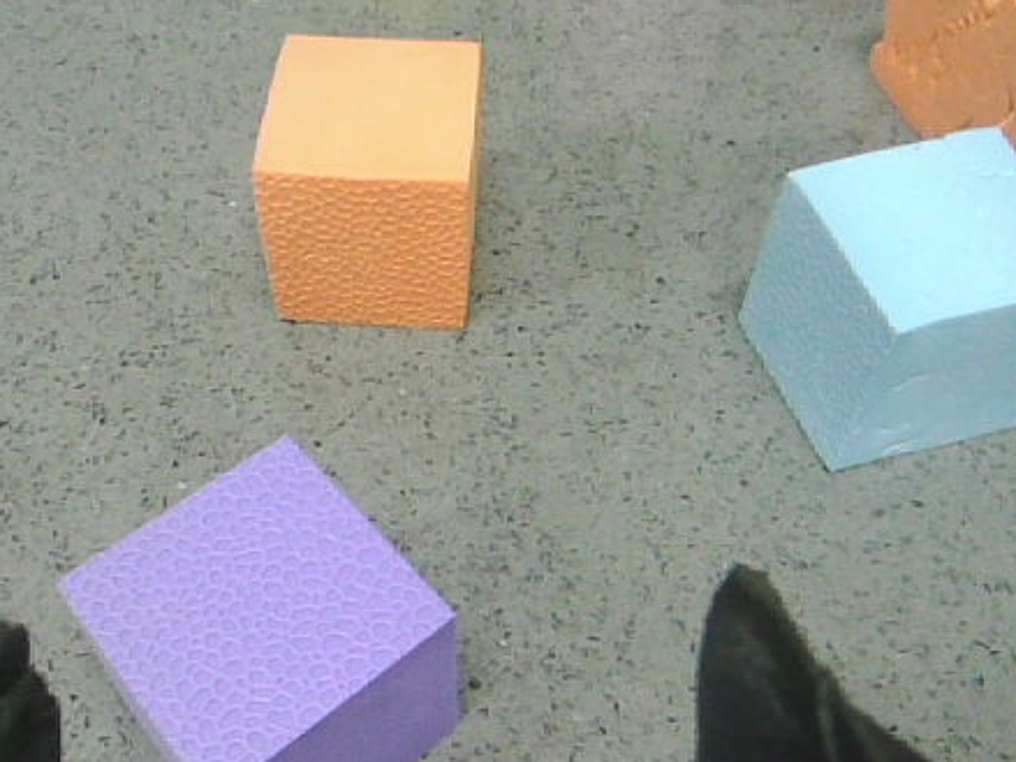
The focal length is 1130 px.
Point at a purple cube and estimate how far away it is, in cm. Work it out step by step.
Location: (264, 642)
Endpoints: (153, 739), (408, 562)
Size in the image = sqrt((408 - 153)^2 + (739 - 562)^2) = 310 px
True size ≈ 6.1 cm
Depth = focal length * true size / size in the image = 1130 * 6.1 / 310 = 22.2 cm
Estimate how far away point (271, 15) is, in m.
0.448
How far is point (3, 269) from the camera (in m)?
0.371
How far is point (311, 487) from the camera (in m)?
0.246
